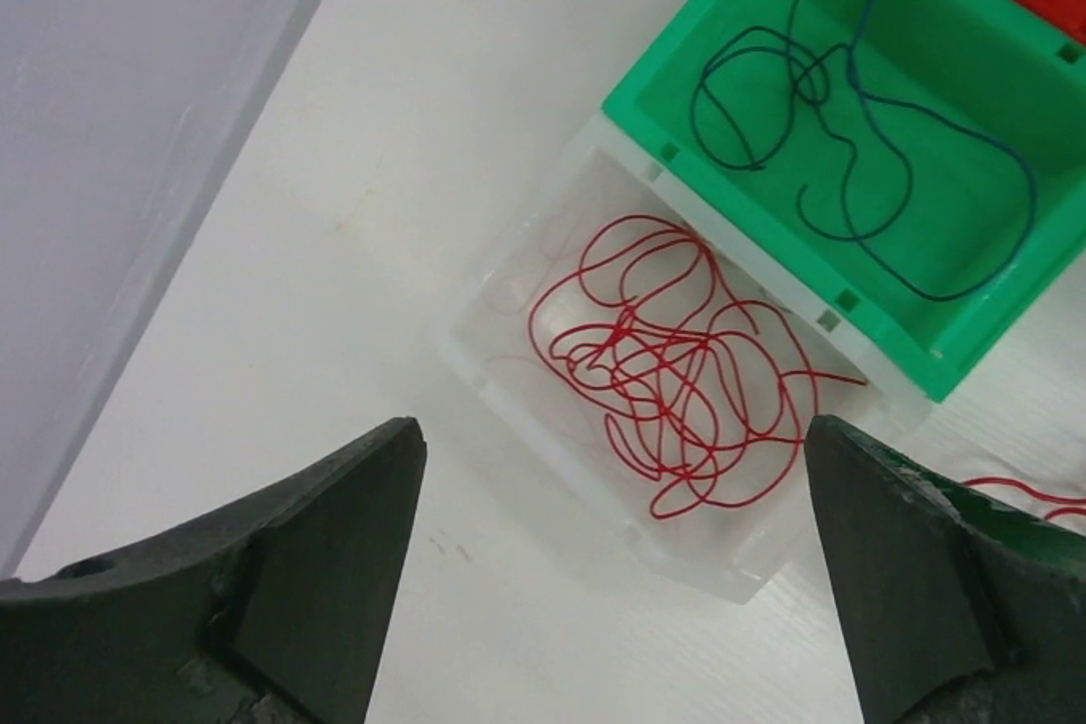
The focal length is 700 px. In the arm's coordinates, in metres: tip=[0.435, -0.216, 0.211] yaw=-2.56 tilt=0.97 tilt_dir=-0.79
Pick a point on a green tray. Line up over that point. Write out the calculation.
Green tray: at (958, 53)
Spot straight below the gripper: (734, 399)
Gap right in the image ≈ 0.098 m
Gap up in the image ≈ 0.138 m
Image right, in the arm's axes = (cos(yaw), sin(yaw)) = (cos(-2.56), sin(-2.56)) = (-0.836, -0.549)
Image up, in the arm's axes = (-sin(yaw), cos(yaw)) = (0.549, -0.836)
Move = gap right · image right + gap up · image up = 0.098 · (-0.836, -0.549) + 0.138 · (0.549, -0.836) = (-0.006, -0.169) m
Goal = tip + move = (0.435, -0.216) + (-0.006, -0.169) = (0.429, -0.385) m
Length of the move = √((-0.006)² + (-0.169)²) = 0.169 m
Lined up before moving (within 0.02 m)? 0.169 ≥ 0.02, so no
